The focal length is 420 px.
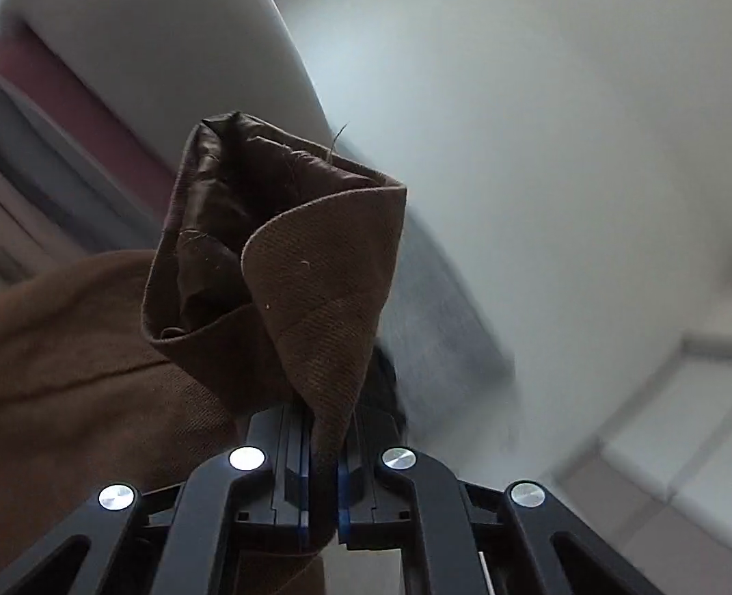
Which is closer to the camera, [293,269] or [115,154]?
[293,269]

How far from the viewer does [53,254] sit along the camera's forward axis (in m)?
0.426

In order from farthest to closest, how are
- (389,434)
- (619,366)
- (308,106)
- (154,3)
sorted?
(619,366), (308,106), (154,3), (389,434)

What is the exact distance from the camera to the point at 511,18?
2091 mm

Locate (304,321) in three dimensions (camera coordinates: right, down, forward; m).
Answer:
(-0.014, 0.005, 0.094)

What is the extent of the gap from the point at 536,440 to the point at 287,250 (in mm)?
2346

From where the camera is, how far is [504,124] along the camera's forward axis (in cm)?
209.1

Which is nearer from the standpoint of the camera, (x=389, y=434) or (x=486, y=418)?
(x=389, y=434)

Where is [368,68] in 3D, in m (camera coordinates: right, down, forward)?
(0.041, -1.316, 2.195)

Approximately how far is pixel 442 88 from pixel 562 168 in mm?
795

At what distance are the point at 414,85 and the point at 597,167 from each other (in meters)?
1.113

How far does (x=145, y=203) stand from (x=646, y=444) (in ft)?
7.261

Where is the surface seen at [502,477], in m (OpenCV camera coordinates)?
(0.766, 0.983, 2.094)

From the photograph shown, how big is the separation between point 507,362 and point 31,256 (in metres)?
2.019

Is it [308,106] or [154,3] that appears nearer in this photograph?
[154,3]

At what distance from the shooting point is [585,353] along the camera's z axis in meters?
2.042

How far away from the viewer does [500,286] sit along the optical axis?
208.9 centimetres

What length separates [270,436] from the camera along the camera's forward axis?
0.296ft

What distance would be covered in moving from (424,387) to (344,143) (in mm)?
1322

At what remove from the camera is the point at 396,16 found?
7.201 feet

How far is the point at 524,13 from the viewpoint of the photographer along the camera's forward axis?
207.9 centimetres

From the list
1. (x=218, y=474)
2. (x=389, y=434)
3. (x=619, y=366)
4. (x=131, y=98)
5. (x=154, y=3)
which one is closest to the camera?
(x=218, y=474)

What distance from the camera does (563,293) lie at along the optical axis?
80.86 inches
